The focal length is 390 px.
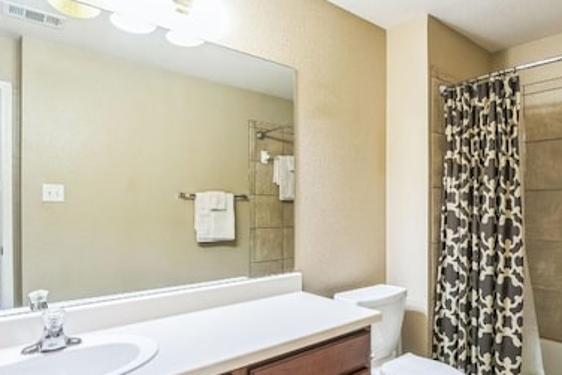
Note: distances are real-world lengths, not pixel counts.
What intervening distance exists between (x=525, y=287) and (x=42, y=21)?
235 cm

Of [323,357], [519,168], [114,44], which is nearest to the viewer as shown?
[323,357]

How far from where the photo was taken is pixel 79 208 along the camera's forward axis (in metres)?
1.54

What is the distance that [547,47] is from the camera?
238 cm

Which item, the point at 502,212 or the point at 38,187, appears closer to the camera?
the point at 38,187

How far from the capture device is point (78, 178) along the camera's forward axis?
1.54 meters

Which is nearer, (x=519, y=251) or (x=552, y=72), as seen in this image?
(x=519, y=251)

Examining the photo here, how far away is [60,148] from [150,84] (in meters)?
0.41

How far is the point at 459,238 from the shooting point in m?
2.07

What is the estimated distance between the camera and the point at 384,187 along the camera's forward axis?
239 cm

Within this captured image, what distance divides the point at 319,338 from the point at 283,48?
4.50ft

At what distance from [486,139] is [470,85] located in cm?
34

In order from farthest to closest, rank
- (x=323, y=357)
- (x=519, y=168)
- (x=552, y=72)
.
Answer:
(x=552, y=72), (x=519, y=168), (x=323, y=357)

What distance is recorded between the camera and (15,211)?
4.78 ft

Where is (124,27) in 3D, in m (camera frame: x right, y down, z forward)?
(-0.57, -0.60, 1.63)

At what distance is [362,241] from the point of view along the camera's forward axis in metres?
2.24

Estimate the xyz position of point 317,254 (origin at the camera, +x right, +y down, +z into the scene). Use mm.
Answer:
(211, 359, 2063)

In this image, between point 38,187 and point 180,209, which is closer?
point 38,187

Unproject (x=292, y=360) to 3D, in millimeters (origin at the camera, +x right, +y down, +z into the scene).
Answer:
(47, 571, 1280)

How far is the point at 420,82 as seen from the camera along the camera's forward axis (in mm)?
2238

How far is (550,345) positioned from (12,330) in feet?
8.78

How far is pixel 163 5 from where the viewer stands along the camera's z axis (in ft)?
5.30

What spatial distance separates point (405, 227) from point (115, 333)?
1.59m
